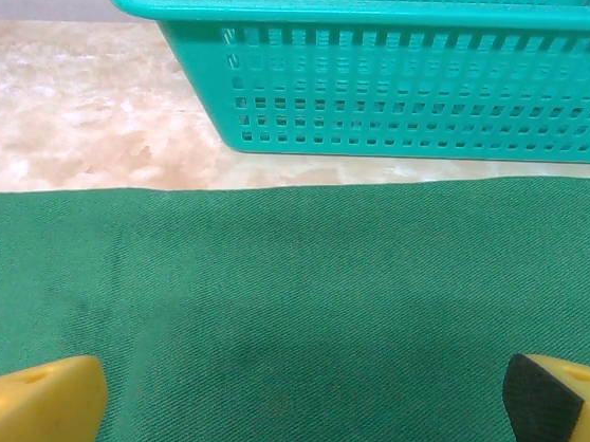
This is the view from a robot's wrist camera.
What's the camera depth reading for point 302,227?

Around 8.9 inches.

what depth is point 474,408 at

Around 6.3 inches.

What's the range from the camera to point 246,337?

Around 7.2 inches.

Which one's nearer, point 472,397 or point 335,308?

Point 472,397.

